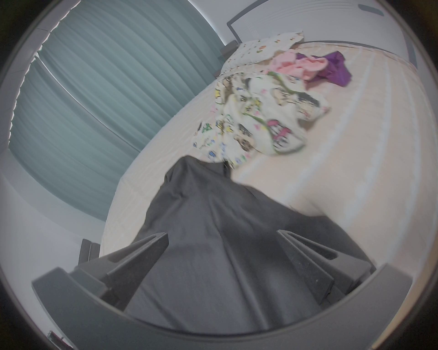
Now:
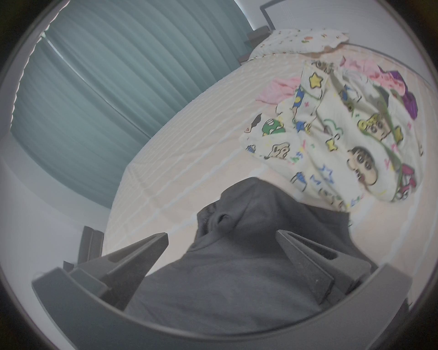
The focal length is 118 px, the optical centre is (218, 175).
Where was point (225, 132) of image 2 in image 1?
[187, 138]
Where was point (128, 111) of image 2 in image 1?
[119, 129]
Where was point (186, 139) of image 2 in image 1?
[164, 147]
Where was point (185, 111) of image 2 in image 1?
[167, 126]
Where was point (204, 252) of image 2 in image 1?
[161, 208]
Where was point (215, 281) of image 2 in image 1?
[165, 225]
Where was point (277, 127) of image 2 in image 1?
[208, 127]
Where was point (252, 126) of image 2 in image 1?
[198, 130]
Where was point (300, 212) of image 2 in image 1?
[205, 170]
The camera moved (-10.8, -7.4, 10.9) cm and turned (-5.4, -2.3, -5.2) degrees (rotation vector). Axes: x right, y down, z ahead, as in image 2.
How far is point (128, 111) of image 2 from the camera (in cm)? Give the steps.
Match in image 1: (119, 129)
Lens distortion: too large to triangulate
Depth by eye ≈ 95.8 cm
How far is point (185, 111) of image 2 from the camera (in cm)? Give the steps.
Match in image 1: (167, 126)
Lens distortion: too large to triangulate
Depth by eye ≈ 74.9 cm
